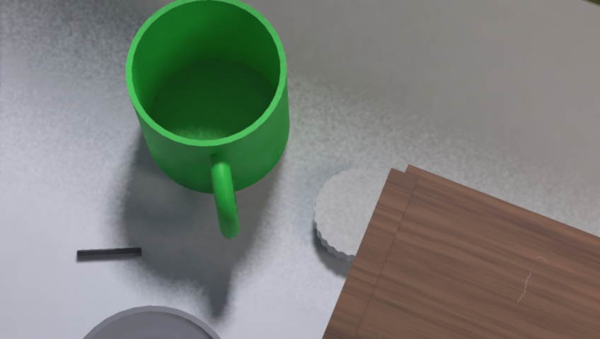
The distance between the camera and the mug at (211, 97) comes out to 0.872 metres.
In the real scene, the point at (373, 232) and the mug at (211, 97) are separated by 0.347 metres, point to point.
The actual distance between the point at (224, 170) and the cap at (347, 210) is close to 0.088 metres.
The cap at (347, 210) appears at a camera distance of 0.841 metres.
